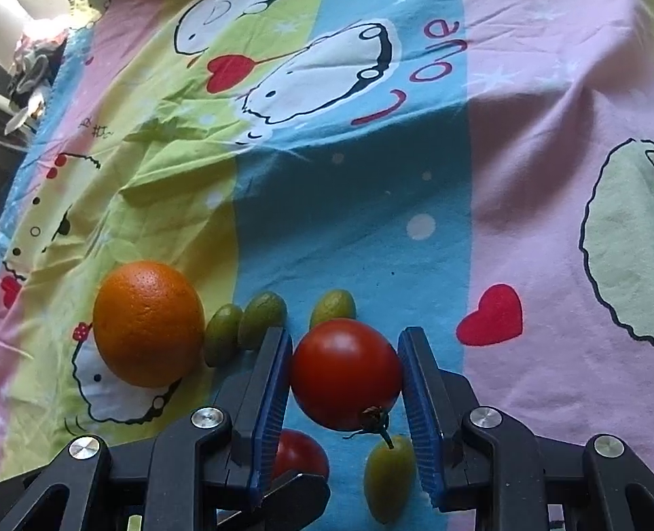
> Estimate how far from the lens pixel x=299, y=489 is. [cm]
About 10.1 centimeters
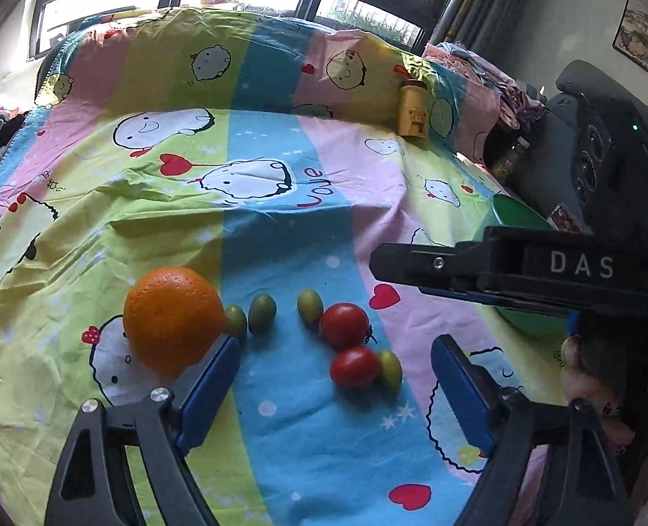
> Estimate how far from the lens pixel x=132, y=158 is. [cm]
About 26.1 centimeters
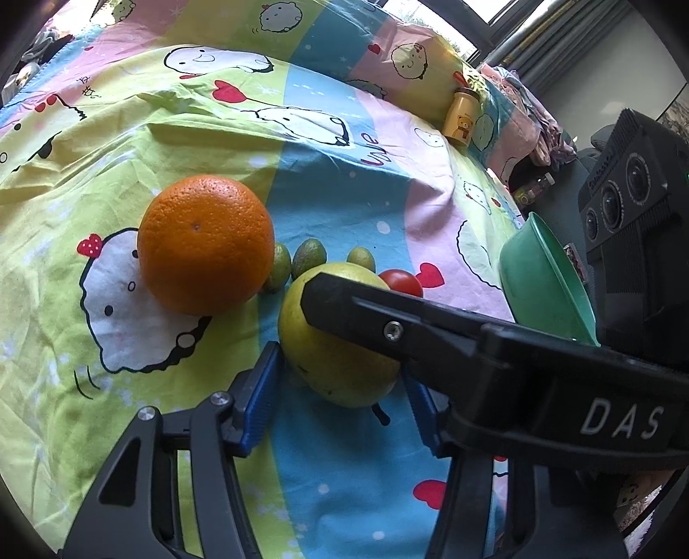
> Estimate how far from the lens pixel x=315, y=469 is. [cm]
About 9.8 centimeters
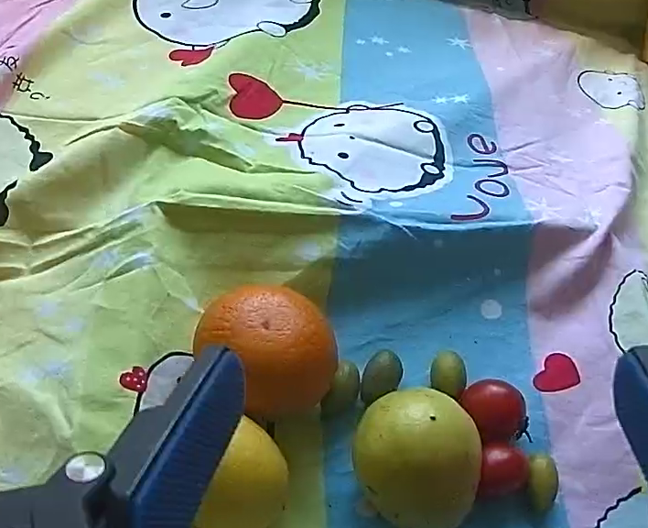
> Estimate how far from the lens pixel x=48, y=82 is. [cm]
About 35.1 centimeters
